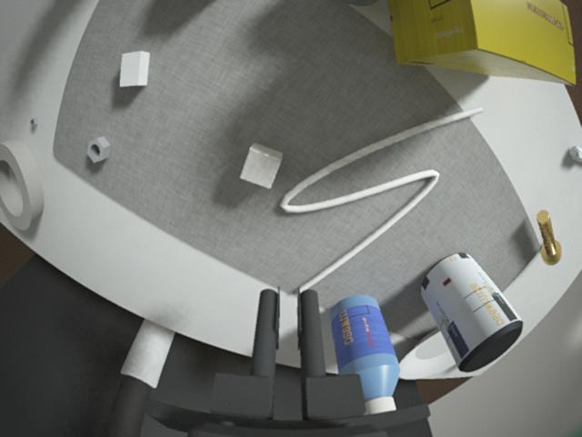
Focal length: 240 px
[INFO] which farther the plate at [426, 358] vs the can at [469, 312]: the plate
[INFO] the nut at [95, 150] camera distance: 0.159 m
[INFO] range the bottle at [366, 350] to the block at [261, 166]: 0.172 m
